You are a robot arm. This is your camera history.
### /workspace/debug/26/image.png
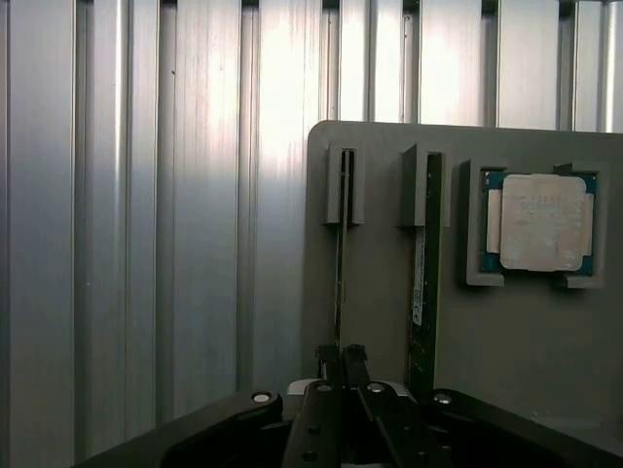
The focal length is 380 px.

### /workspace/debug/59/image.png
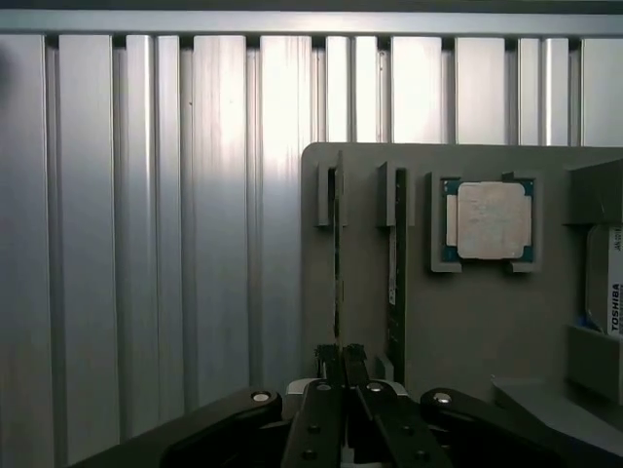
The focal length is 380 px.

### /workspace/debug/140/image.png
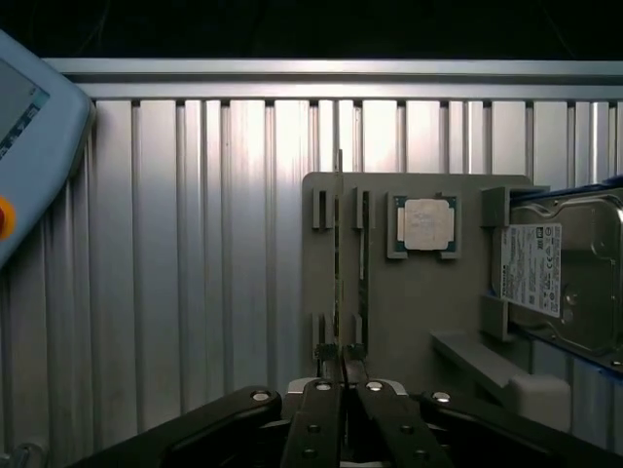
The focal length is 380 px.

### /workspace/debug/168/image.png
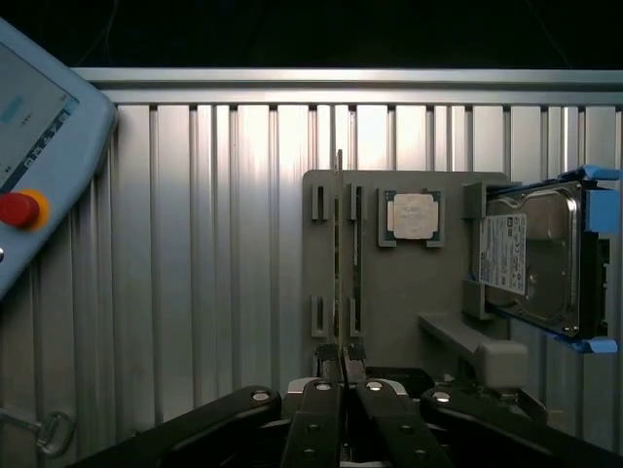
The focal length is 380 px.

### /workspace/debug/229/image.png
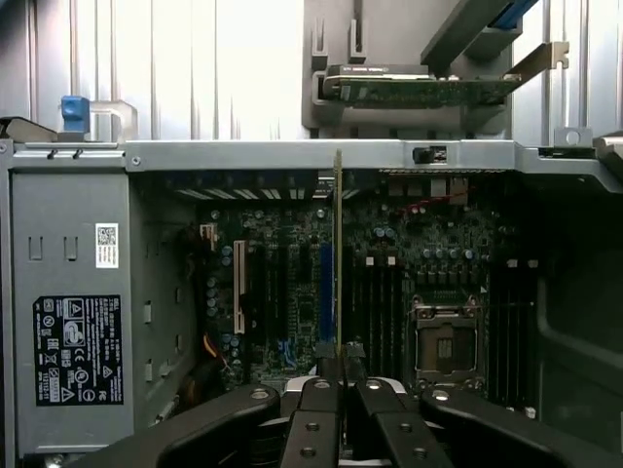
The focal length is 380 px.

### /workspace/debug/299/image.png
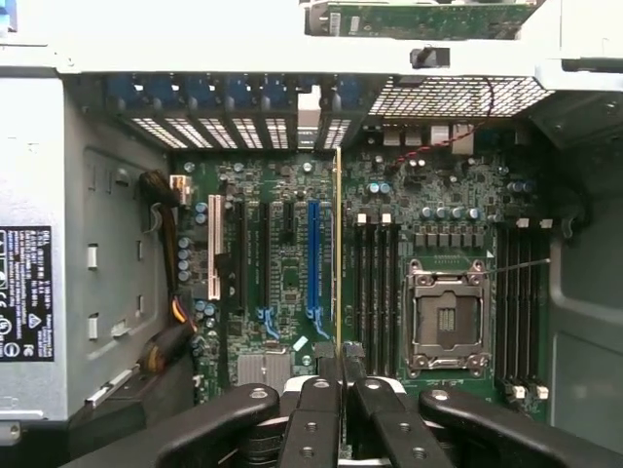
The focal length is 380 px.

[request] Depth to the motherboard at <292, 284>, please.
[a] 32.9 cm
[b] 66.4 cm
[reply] a
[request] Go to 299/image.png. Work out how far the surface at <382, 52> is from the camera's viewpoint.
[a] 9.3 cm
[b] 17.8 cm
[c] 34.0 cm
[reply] b
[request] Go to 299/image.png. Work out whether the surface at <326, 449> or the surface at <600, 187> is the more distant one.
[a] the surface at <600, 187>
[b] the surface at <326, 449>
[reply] a
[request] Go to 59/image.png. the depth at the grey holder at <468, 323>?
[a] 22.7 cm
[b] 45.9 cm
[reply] a
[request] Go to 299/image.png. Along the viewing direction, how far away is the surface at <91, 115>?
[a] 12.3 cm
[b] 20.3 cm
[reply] b
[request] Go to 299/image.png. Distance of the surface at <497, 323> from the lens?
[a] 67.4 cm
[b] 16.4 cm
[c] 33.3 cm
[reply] c
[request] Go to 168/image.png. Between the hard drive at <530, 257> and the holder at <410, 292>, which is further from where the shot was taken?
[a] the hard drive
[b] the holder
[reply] b
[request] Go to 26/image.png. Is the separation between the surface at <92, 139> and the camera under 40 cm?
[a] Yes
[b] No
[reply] a
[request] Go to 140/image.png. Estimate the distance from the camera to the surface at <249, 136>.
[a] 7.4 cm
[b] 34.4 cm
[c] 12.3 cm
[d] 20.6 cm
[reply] b
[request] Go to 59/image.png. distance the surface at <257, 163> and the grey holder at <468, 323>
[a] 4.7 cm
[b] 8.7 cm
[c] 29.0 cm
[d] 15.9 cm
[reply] d
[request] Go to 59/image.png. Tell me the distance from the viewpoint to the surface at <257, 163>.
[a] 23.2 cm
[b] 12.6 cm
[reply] a
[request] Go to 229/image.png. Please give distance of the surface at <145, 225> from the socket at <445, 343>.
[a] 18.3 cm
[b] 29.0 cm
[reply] b
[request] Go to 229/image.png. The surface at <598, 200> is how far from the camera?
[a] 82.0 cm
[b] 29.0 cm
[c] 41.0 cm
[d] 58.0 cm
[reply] b
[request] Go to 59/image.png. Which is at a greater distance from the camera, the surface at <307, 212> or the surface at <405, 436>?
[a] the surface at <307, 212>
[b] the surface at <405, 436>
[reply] a
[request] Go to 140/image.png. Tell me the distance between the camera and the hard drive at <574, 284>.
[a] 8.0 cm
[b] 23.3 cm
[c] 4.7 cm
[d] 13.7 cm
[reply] b
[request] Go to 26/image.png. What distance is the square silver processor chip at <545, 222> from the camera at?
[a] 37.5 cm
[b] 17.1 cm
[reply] b
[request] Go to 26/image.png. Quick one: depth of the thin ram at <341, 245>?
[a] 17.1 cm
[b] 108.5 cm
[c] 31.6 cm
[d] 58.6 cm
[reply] a
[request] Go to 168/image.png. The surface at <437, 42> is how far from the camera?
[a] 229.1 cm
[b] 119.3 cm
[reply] b
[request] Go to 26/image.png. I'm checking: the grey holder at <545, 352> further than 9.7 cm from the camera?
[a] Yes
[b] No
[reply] a
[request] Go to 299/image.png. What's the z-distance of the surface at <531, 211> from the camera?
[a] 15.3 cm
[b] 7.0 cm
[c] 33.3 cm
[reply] c
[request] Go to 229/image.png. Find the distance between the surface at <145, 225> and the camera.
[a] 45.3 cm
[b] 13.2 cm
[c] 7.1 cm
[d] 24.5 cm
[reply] d
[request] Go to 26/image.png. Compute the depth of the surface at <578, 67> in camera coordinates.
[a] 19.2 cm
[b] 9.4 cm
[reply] a
